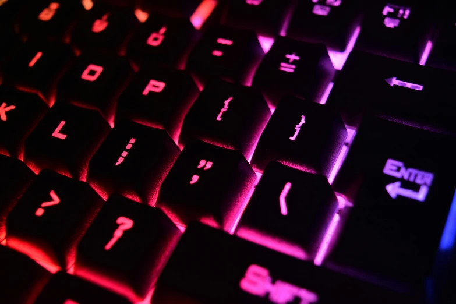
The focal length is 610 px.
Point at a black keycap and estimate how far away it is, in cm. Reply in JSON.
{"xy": [254, 275], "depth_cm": 11.8}
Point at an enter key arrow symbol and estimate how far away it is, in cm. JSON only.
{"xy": [407, 192], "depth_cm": 12.1}
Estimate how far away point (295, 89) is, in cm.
13.9
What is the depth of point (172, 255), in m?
0.12
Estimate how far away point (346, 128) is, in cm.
13.7
